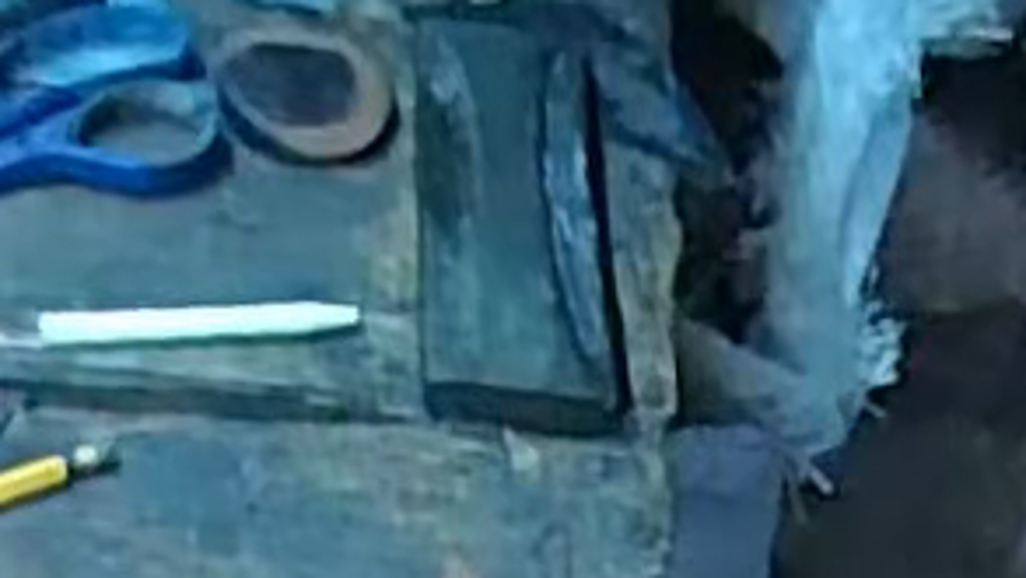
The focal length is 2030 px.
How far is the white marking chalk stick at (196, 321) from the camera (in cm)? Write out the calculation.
Opposite edges: (34, 331), (361, 317)
True size ≈ 8.9 cm
Size in pixels = √((361 - 34)² + (331 - 317)²) = 327 px
Distance from the camera = focal length × true size / size in pixels = 2030 × 8.9 / 327 = 55.3 cm
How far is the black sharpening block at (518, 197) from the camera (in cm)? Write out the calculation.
Opposite edges: (512, 25), (520, 430)
True size ≈ 11.7 cm
Size in pixels = √((520 - 512)² + (430 - 25)²) = 405 px
Distance from the camera = focal length × true size / size in pixels = 2030 × 11.7 / 405 = 58.6 cm
